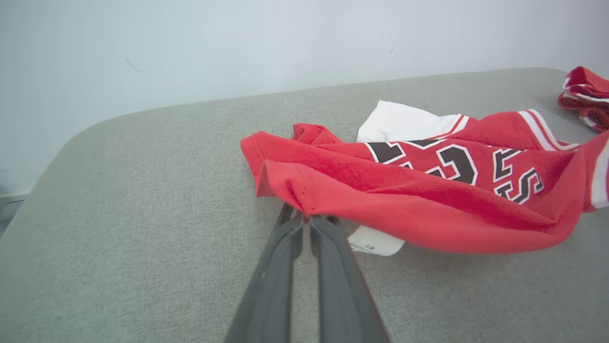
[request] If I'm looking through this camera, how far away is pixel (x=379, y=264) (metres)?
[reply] Estimated at 0.189 metres.
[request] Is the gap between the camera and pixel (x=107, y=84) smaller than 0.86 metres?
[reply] yep
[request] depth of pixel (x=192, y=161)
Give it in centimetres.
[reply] It's 27.0 centimetres away.
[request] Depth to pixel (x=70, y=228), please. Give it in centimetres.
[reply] I'd estimate 22.0 centimetres.
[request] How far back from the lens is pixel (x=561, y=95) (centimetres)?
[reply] 33.9 centimetres or so.
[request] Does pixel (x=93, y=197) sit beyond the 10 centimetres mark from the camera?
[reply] yep
